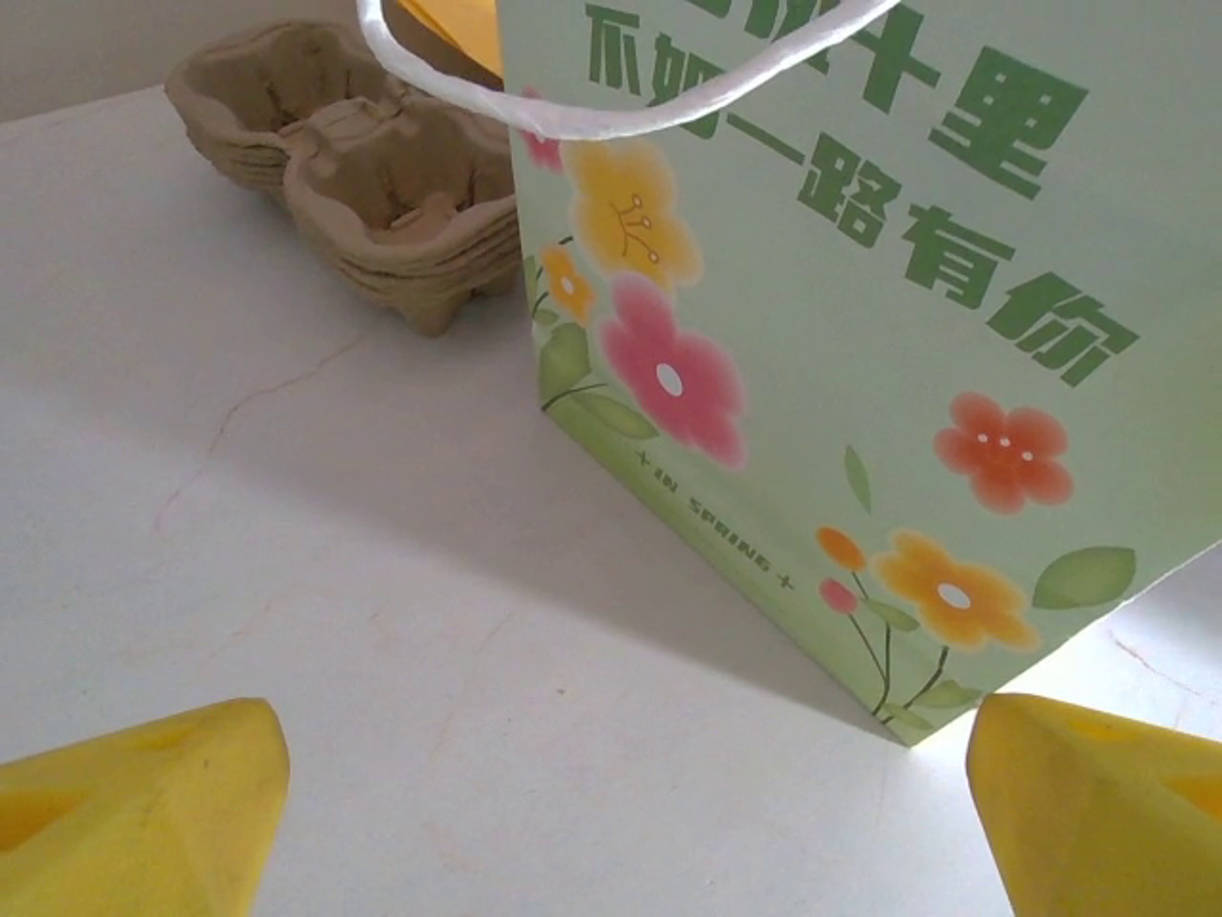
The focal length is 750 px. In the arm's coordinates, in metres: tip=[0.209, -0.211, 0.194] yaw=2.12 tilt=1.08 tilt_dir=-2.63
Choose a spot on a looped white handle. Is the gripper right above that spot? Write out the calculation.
Looped white handle: at (562, 123)
Spot straight below the gripper: (595, 898)
Offset right in the picture ≈ -0.011 m
Offset up in the picture ≈ 0.102 m
Picture right, in the arm's axes = (cos(yaw), sin(yaw)) = (cos(2.12), sin(2.12)) = (-0.522, 0.853)
Picture up, in the arm's axes = (-sin(yaw), cos(yaw)) = (-0.853, -0.522)
Move = offset right · picture right + offset up · picture up = -0.011 · (-0.522, 0.853) + 0.102 · (-0.853, -0.522) = (-0.081, -0.063) m
Target = tip + move = (0.209, -0.211) + (-0.081, -0.063) = (0.128, -0.274) m
Distance to move = √((-0.081)² + (-0.063)²) = 0.103 m
Lined up (within 0.02 m)? 0.103 ≥ 0.02, so no
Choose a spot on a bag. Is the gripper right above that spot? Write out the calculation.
Bag: at (881, 319)
Spot straight below the gripper: (595, 898)
Offset right in the picture ≈ 0.057 m
Offset up in the picture ≈ 0.092 m
Picture right, in the arm's axes = (cos(yaw), sin(yaw)) = (cos(2.12), sin(2.12)) = (-0.522, 0.853)
Picture up, in the arm's axes = (-sin(yaw), cos(yaw)) = (-0.853, -0.522)
Move = offset right · picture right + offset up · picture up = 0.057 · (-0.522, 0.853) + 0.092 · (-0.853, -0.522) = (-0.108, 0.001) m
Target = tip + move = (0.209, -0.211) + (-0.108, 0.001) = (0.101, -0.210) m
Distance to move = √((-0.108)² + 0.001²) = 0.108 m
Lined up (within 0.02 m)? 0.108 ≥ 0.02, so no
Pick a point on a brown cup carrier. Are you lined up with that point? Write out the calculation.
Brown cup carrier: at (392, 180)
Spot straight below the gripper: (595, 898)
Offset right in the picture ≈ -0.104 m
Offset up in the picture ≈ 0.299 m
Picture right, in the arm's axes = (cos(yaw), sin(yaw)) = (cos(2.12), sin(2.12)) = (-0.522, 0.853)
Picture up, in the arm's axes = (-sin(yaw), cos(yaw)) = (-0.853, -0.522)
Move = offset right · picture right + offset up · picture up = -0.104 · (-0.522, 0.853) + 0.299 · (-0.853, -0.522) = (-0.201, -0.245) m
Target = tip + move = (0.209, -0.211) + (-0.201, -0.245) = (0.008, -0.456) m
Distance to move = √((-0.201)² + (-0.245)²) = 0.317 m
Lined up (within 0.02 m)? 0.317 ≥ 0.02, so no
